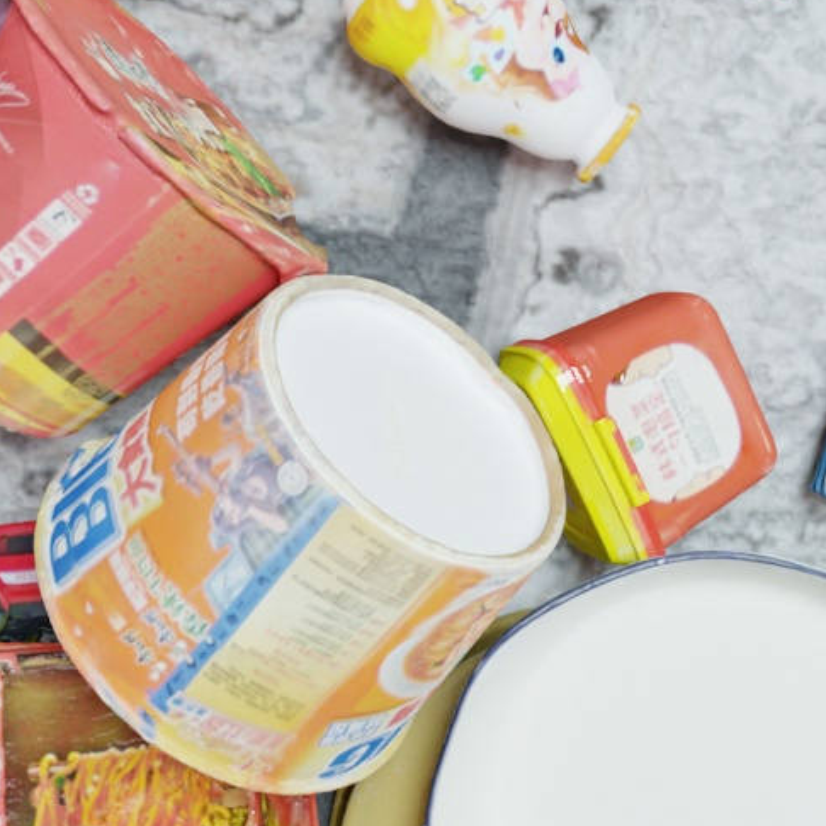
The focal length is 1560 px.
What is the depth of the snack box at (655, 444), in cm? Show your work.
Edges: (571, 327), (660, 556)
True size ~ 9.3 cm
Size in pixels = sqrt((660 - 571)**2 + (556 - 327)**2) = 246 px
Distance = focal length * true size / size in pixels = 1560 * 9.3 / 246 = 59.0 cm
